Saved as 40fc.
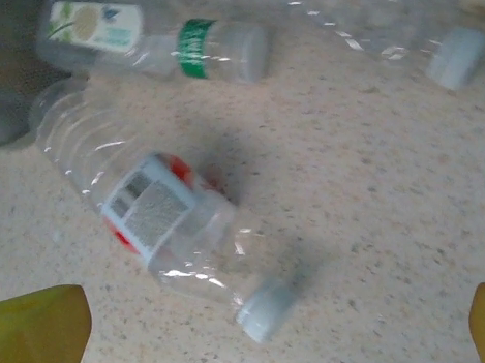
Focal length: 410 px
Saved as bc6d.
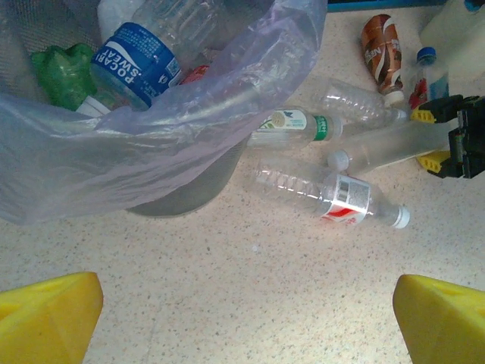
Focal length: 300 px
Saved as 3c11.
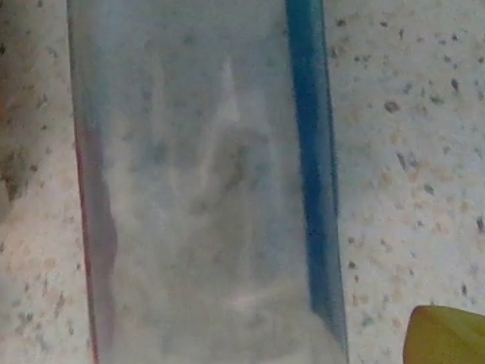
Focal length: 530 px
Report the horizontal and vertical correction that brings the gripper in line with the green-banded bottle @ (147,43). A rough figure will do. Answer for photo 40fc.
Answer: Getting the TCP in line with the green-banded bottle @ (147,43) takes 83mm left and 21mm up.
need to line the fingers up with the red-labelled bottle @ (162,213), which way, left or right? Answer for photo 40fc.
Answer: The lateral correction needed for the red-labelled bottle @ (162,213) is to the left.
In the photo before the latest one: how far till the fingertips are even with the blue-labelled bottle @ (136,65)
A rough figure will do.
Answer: Counting only the direction the gripper points, the blue-labelled bottle @ (136,65) is ahead of the jaw tips by 176mm.
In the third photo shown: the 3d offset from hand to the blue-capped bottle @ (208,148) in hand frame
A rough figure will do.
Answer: To land the fingertips on the blue-capped bottle @ (208,148), translate the gripper 2mm right, 26mm up and 21mm forward.
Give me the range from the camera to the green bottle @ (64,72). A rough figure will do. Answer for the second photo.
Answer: Relative to the camera, the green bottle @ (64,72) sits at a depth of 288mm.
